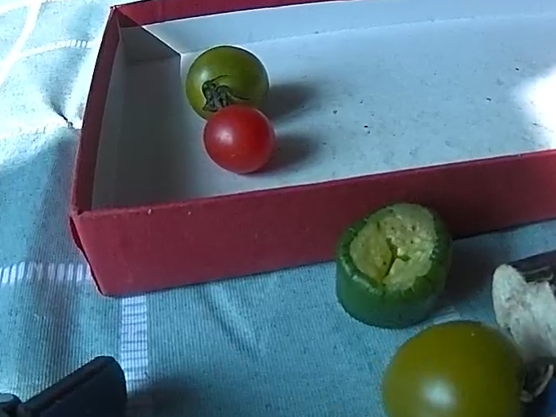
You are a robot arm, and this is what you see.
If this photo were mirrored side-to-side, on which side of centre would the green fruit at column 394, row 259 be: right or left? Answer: left
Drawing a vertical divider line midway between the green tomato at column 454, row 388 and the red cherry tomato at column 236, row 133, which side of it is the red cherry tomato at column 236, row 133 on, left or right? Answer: left
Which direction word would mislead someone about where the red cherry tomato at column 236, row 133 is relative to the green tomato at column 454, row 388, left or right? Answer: right
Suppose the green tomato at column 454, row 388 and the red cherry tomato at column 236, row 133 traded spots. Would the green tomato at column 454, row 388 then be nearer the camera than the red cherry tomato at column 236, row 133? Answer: no
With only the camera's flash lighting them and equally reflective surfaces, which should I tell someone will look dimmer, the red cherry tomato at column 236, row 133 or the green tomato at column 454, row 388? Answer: the red cherry tomato
